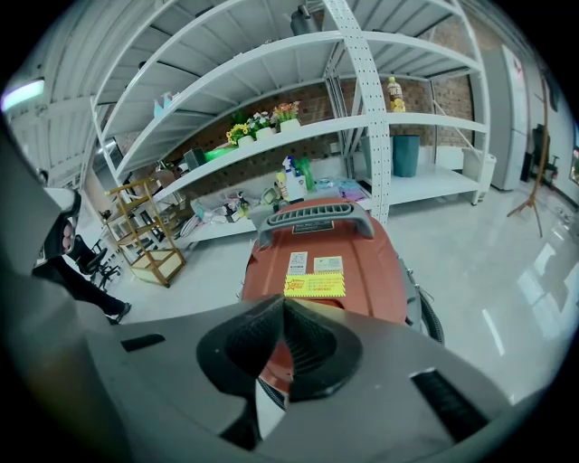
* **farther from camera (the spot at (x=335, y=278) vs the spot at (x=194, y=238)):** spot at (x=194, y=238)
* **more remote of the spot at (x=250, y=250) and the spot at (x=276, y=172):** spot at (x=276, y=172)
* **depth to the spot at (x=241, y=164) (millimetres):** 1259
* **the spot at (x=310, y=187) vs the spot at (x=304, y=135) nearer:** spot at (x=304, y=135)
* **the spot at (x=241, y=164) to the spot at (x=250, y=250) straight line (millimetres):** 889
